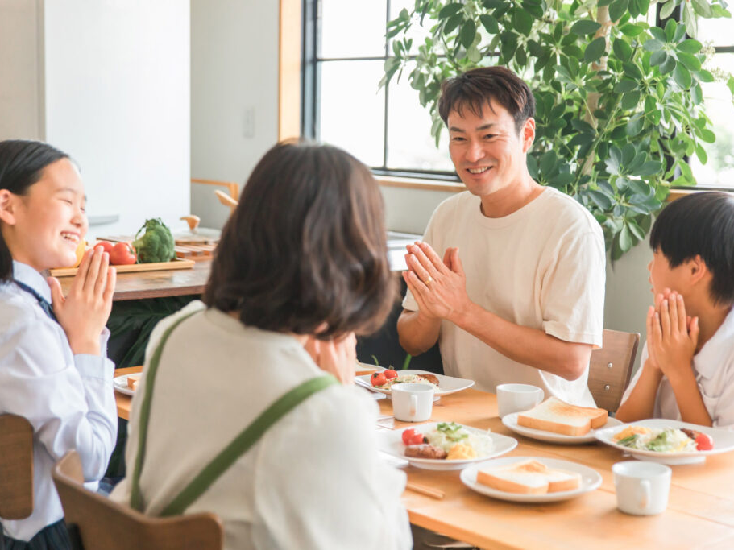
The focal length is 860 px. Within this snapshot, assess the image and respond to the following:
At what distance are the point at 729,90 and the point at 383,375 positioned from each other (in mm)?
2087

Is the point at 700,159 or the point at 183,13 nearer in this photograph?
the point at 700,159

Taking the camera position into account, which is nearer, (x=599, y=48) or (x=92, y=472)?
(x=92, y=472)

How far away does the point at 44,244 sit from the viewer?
1.57m

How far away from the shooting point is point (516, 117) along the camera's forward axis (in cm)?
212

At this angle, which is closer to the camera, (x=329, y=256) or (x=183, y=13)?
(x=329, y=256)

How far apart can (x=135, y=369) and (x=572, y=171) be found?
6.08 feet

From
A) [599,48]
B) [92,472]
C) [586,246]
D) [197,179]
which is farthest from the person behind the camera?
[197,179]

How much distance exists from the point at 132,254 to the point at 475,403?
4.52 ft

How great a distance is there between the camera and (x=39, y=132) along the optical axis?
4.19 m

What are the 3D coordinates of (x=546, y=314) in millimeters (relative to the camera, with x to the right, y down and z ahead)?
(424, 93, 2022)

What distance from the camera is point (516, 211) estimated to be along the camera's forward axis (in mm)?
2160

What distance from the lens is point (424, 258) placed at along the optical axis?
1.91 m

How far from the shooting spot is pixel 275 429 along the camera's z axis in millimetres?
851

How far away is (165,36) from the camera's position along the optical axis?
4511 mm

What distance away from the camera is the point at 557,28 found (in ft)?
10.1

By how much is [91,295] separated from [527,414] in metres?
0.82

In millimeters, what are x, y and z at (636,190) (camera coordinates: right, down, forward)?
(947, -297, 3005)

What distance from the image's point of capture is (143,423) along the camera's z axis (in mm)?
986

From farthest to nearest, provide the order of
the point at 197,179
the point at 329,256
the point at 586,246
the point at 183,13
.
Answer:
1. the point at 197,179
2. the point at 183,13
3. the point at 586,246
4. the point at 329,256

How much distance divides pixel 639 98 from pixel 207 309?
2.32 metres

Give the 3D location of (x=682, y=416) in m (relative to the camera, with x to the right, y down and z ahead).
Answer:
(0.61, 0.27, 1.65)

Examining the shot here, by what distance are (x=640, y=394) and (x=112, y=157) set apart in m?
3.35
